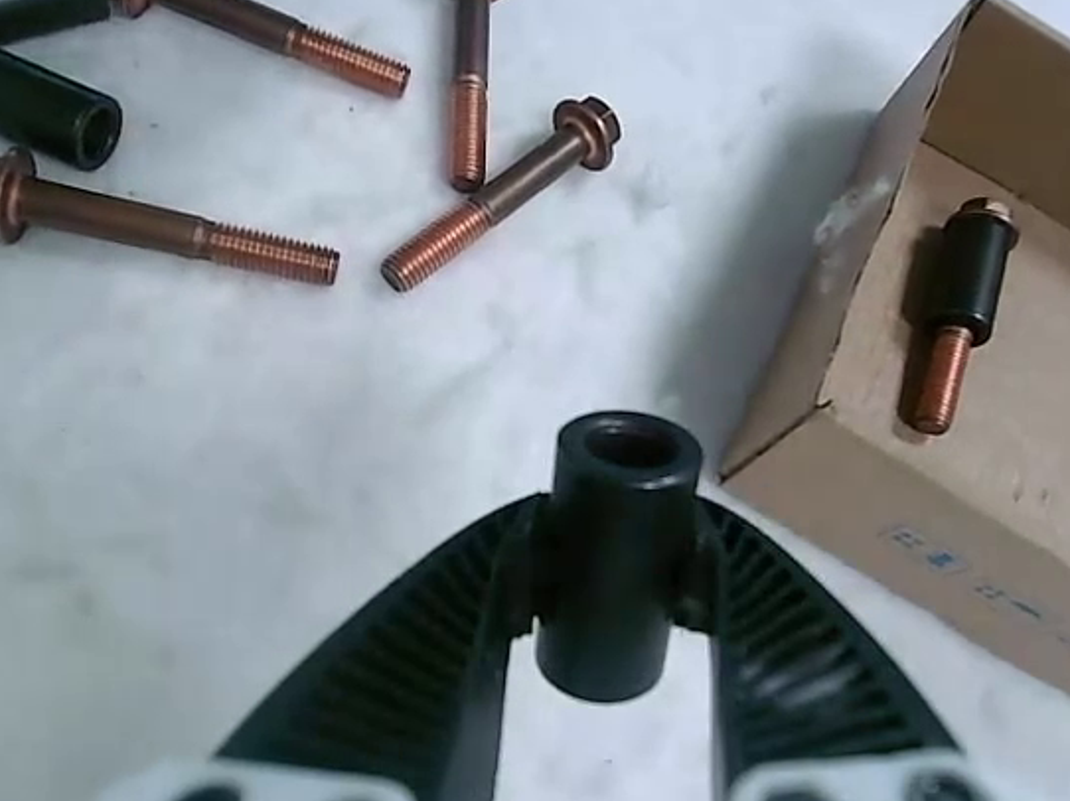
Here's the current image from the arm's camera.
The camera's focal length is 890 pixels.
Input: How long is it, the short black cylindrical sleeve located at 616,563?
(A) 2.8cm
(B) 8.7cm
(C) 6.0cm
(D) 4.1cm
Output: (D)
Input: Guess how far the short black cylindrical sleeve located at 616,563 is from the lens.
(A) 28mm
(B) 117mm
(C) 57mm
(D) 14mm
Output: (B)
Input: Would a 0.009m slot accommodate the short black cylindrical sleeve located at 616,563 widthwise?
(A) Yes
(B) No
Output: (B)
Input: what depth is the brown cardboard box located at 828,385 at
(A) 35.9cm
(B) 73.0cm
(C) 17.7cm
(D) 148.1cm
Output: (C)
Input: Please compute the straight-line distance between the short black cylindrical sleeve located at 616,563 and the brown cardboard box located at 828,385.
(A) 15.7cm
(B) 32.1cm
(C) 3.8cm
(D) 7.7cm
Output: (D)
